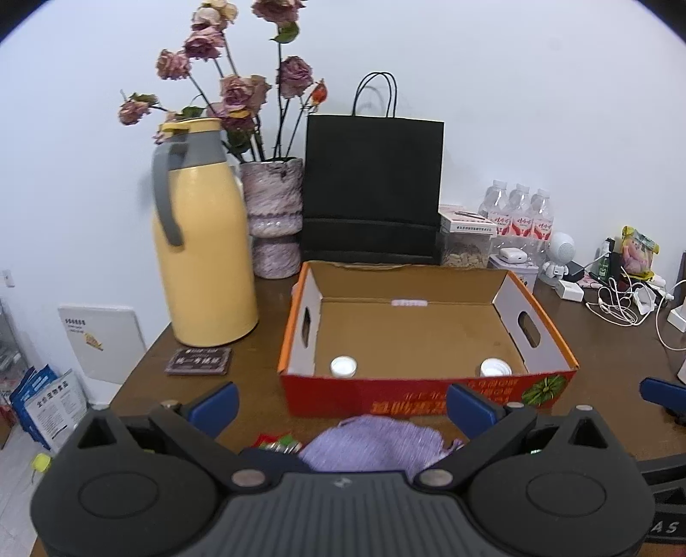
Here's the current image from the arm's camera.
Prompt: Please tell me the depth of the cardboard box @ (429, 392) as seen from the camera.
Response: 29.3 centimeters

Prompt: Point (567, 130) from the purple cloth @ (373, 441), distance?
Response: 81.0 centimeters

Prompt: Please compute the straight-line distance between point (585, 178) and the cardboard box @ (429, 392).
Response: 74.1 centimeters

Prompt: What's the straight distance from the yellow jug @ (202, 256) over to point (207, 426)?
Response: 30.8 centimeters

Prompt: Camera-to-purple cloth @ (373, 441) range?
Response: 22.0 centimeters

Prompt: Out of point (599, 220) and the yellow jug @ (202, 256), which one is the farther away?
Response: point (599, 220)

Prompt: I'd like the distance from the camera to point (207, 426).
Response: 10.8 centimeters

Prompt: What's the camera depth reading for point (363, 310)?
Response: 48.6 centimeters

